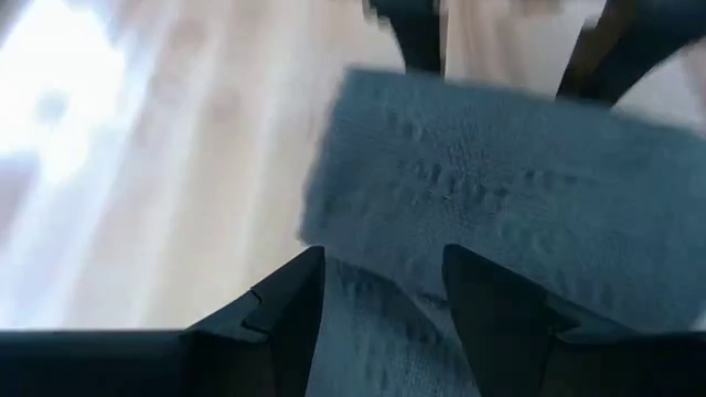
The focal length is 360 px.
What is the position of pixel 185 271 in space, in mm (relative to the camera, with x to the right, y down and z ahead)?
(-86, 35, 180)

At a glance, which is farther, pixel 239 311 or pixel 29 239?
pixel 29 239

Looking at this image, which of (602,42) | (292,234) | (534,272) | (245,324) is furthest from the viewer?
(292,234)

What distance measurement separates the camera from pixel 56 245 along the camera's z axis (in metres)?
0.197

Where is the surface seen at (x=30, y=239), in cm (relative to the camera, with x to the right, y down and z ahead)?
(-18.5, 2.1, 20.1)

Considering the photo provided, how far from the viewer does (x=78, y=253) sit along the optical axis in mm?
193

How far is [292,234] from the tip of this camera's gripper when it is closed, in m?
0.082

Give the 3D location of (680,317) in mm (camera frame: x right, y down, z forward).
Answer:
(80, 28, 87)

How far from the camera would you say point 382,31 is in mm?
234

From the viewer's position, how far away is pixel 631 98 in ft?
0.614

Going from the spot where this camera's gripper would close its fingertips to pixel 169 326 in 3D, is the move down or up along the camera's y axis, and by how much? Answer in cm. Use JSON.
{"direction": "down", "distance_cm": 4.0}

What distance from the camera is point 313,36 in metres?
0.242

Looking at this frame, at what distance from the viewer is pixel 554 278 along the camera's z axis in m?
0.095

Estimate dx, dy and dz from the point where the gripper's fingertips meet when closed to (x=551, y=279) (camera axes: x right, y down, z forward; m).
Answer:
(0.042, 0.002, -0.014)

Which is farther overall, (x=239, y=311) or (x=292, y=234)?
(x=292, y=234)

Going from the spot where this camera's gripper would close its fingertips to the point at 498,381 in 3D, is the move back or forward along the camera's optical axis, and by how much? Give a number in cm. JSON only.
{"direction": "back", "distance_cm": 3.4}

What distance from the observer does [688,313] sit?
3.43 inches

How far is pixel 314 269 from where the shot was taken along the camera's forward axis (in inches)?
3.36

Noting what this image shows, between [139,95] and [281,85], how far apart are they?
0.333 feet

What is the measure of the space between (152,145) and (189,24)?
110 millimetres

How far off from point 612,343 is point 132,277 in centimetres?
20.2

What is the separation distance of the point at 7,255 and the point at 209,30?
0.190 metres

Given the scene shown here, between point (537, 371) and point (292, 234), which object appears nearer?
point (537, 371)

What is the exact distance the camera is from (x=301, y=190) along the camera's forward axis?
0.627 feet

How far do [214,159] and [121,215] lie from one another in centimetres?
6.0

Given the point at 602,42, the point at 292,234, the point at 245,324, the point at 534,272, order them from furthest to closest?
the point at 292,234 > the point at 602,42 > the point at 534,272 > the point at 245,324

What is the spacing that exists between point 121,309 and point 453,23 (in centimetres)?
25.2
